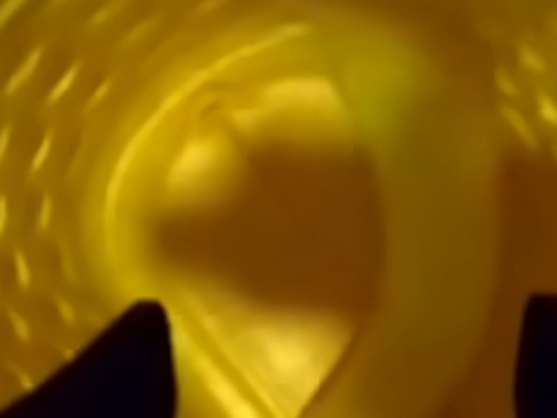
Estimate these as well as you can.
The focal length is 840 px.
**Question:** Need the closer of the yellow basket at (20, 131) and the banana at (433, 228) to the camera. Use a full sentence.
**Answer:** Comparing how far the yellow basket at (20, 131) and the banana at (433, 228) are from the camera, the nearer is the yellow basket.

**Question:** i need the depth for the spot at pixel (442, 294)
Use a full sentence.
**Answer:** The estimated depth of the spot at pixel (442, 294) from the camera is 25.0 cm.

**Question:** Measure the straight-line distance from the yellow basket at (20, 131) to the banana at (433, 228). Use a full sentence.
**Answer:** Between the yellow basket at (20, 131) and the banana at (433, 228), the distance is 12.4 cm.

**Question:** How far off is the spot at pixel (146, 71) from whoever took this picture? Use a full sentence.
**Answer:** The spot at pixel (146, 71) is at a depth of 24.3 cm.

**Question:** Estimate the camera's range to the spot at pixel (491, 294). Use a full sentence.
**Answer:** Seen from the camera, the spot at pixel (491, 294) lies at a depth of 24.8 cm.

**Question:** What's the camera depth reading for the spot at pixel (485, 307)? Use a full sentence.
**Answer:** The distance between the lens and the spot at pixel (485, 307) is 24.8 cm.

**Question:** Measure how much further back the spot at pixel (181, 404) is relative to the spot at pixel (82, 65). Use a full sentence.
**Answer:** The difference in camera distance, the spot at pixel (181, 404) minus the spot at pixel (82, 65), is 4.7 cm.

